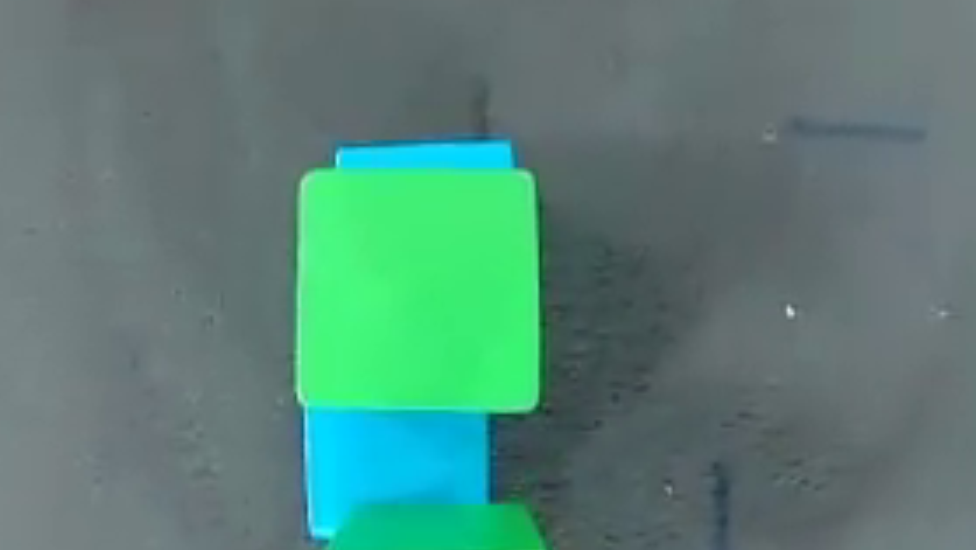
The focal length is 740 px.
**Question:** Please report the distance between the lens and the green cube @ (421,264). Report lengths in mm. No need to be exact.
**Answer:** 90 mm

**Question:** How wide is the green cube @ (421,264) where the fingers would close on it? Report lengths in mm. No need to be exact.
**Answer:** 29 mm

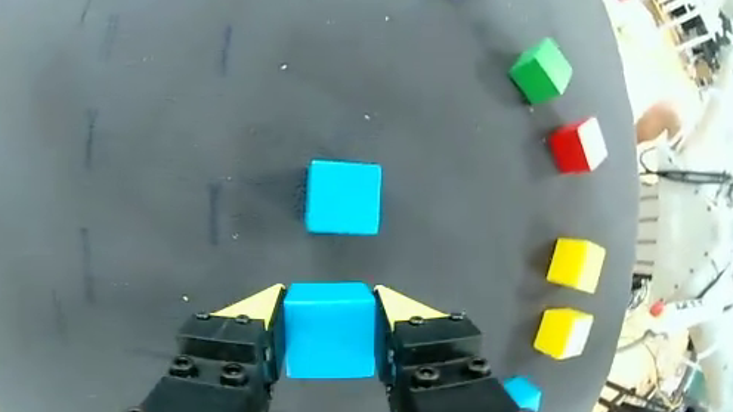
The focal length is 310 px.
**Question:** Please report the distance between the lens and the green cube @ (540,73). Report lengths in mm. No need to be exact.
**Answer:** 157 mm

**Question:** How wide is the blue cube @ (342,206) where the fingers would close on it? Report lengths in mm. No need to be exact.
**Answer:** 31 mm

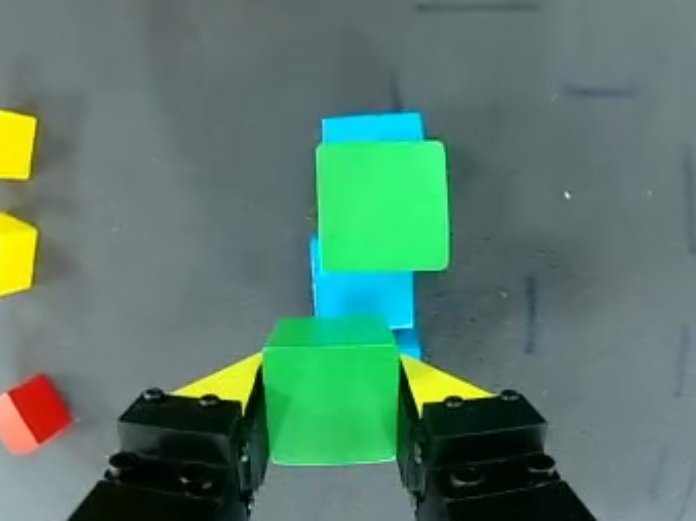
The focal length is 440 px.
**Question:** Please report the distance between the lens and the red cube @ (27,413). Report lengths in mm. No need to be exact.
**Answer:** 144 mm

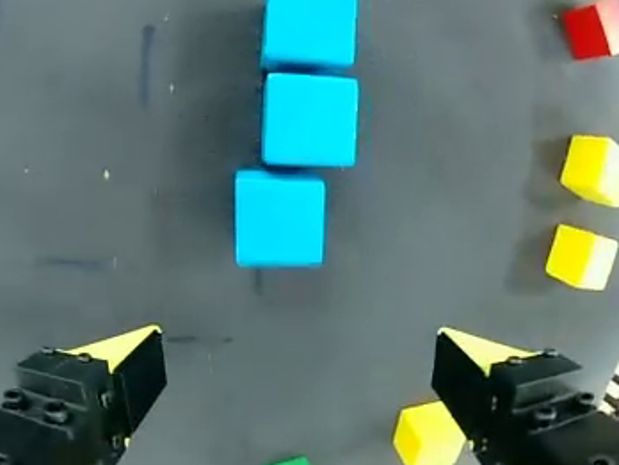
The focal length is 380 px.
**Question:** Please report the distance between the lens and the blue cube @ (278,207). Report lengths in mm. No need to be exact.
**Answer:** 124 mm

